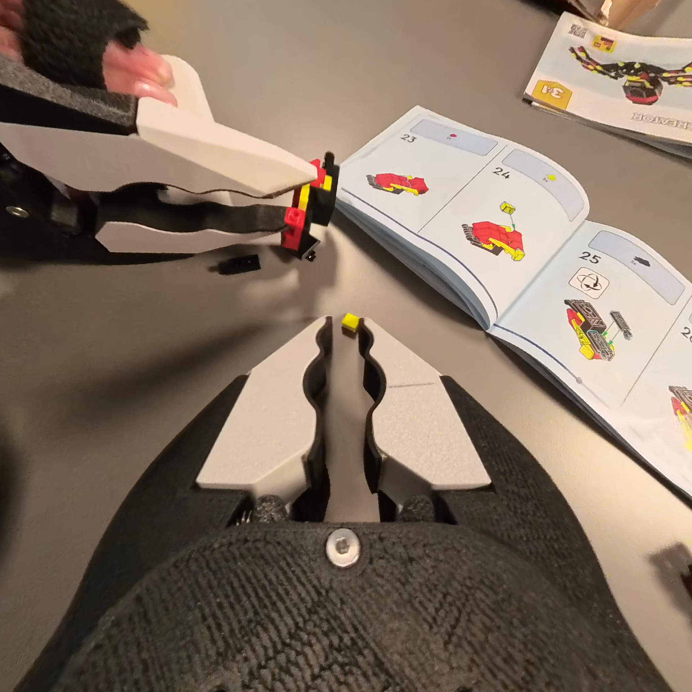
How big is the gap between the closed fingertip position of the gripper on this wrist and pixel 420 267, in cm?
5.2

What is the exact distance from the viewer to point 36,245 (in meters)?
0.132

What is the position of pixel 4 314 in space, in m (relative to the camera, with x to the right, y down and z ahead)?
(-0.178, -0.016, 0.152)

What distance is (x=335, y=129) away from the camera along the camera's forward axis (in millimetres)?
196

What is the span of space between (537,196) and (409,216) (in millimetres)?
72

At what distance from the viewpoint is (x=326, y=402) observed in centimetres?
14.4

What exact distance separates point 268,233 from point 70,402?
126mm

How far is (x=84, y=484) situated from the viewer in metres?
0.130

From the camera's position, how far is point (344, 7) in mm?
233

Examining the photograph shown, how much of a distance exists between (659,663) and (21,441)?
0.950 feet

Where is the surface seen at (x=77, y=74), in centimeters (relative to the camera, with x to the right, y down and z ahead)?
(-8.4, -8.5, 9.1)

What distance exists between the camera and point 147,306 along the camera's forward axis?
0.510 ft

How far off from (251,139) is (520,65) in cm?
23.9

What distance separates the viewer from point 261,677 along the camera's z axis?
0.123 feet

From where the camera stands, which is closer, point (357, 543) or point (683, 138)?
point (357, 543)

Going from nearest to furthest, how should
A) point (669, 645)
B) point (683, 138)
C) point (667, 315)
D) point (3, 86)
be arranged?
point (3, 86) → point (669, 645) → point (667, 315) → point (683, 138)

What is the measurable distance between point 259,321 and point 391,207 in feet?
0.309

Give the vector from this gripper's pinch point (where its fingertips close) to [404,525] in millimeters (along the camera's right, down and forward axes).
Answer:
(11, 46, -100)

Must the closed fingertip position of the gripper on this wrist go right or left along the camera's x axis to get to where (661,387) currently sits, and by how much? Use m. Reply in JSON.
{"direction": "right", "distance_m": 0.159}

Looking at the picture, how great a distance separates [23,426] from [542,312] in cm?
26.2

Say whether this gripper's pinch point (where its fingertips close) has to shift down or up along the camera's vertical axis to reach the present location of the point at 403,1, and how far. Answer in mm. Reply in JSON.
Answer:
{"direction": "up", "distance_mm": 267}

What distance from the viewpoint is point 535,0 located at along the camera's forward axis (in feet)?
0.793

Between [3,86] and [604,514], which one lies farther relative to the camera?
[604,514]

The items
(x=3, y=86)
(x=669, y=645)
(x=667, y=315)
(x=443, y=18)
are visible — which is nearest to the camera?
(x=3, y=86)

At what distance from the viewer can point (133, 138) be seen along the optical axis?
0.306ft

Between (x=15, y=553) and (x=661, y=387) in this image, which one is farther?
(x=661, y=387)

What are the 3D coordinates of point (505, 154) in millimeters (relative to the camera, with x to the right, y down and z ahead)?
(93, -112, 169)
